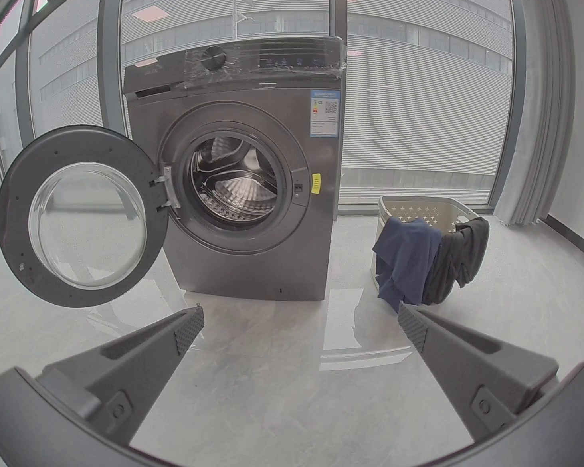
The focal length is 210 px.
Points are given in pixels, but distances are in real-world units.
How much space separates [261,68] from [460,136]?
1.498m

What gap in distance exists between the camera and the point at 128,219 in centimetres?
44.1

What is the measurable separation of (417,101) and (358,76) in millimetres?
420

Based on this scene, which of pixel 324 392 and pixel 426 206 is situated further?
pixel 426 206

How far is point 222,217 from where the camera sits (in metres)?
0.671

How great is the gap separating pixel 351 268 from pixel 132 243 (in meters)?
0.844

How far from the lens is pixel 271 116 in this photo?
43.5 cm

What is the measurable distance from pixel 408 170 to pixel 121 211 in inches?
60.50

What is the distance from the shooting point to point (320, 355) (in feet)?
2.008

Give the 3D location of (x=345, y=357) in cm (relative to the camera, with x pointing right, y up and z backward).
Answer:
(16.5, -39.2, -60.0)

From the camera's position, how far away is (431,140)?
1.142m

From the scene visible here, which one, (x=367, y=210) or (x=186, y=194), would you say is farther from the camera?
(x=367, y=210)

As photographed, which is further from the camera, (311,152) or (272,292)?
(272,292)

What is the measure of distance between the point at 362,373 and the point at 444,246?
465mm

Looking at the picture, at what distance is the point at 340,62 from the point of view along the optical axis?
353mm

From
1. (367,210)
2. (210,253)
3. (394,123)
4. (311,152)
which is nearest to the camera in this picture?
(311,152)

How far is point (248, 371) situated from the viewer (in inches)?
22.36

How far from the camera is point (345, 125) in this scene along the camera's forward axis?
3.694 feet

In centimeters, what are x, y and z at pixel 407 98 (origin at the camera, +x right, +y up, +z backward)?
(72.2, 81.7, -100.8)

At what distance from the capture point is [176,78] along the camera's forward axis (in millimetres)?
377

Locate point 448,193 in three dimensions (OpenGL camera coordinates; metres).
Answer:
(1.221, 0.280, -1.352)

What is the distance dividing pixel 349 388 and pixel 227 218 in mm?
639

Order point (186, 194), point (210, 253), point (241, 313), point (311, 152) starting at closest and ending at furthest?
point (311, 152) < point (186, 194) < point (210, 253) < point (241, 313)
